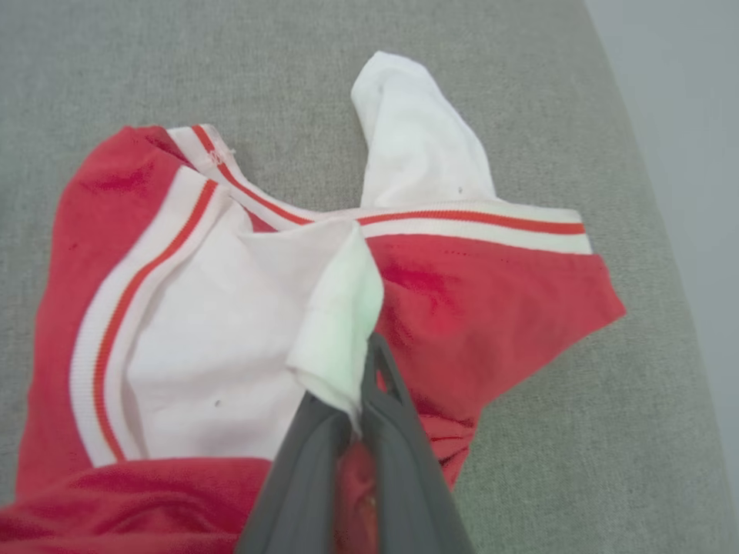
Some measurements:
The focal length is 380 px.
**Question:** dist point (534,341) to point (199,78)?
A: 200 millimetres B: 94 millimetres
**Answer:** A

**Question:** Point (272,193) from point (210,99), distance?
A: 33 millimetres B: 65 millimetres
**Answer:** B

**Question:** Let me know the depth of point (242,246).
A: 48 millimetres B: 84 millimetres C: 147 millimetres D: 28 millimetres
**Answer:** C

**Question:** Kindly provide the distance between point (432,77) and point (242,246).
A: 141 millimetres B: 277 millimetres
**Answer:** A

**Question:** Can you tell how far point (199,78) is from the camera?
A: 65 millimetres B: 37 millimetres C: 112 millimetres D: 196 millimetres
**Answer:** D

**Question:** How far does the camera sit from point (534,341)?
A: 51 millimetres B: 83 millimetres C: 222 millimetres D: 136 millimetres
**Answer:** D

**Question:** Is point (272,193) or point (178,202) the nearer one?
A: point (272,193) B: point (178,202)
**Answer:** B

